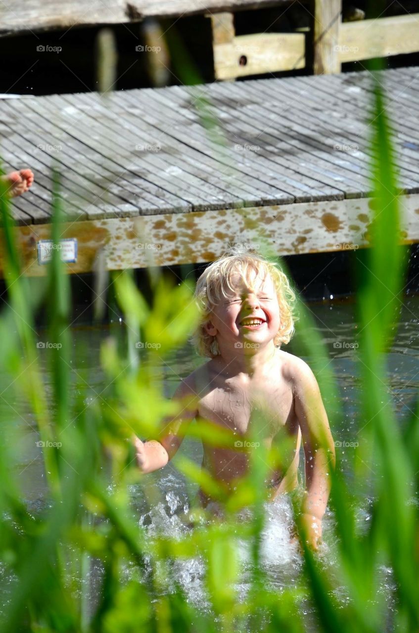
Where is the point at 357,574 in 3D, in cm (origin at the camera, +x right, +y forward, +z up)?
(13, 144, -23)

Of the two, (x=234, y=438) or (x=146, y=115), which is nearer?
(x=234, y=438)

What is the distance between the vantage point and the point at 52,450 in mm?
1759

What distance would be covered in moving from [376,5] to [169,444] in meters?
4.11

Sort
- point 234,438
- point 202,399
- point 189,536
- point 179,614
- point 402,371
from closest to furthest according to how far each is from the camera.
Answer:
point 179,614 → point 189,536 → point 234,438 → point 202,399 → point 402,371

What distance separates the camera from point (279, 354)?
588 cm

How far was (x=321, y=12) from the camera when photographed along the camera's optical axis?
528 inches

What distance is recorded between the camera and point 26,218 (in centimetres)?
899

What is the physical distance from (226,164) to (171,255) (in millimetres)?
7488

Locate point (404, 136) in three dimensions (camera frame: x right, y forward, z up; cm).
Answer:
(134, 1108, 124)

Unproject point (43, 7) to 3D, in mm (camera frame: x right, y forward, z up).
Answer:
(-1287, 12453, 2395)

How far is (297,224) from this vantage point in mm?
9703

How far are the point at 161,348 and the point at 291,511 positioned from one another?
3785 mm

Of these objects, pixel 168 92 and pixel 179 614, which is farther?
pixel 168 92

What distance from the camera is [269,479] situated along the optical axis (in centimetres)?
578

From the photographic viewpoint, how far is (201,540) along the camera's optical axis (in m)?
1.76

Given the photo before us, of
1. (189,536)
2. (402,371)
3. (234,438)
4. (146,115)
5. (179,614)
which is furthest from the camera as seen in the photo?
(146,115)

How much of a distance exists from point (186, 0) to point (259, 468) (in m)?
11.8

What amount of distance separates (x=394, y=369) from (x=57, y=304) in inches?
288

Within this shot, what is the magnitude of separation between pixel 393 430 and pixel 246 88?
11406 mm

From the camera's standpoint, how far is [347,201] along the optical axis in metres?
9.32

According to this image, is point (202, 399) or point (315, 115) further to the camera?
point (315, 115)

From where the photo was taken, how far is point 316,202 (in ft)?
31.5
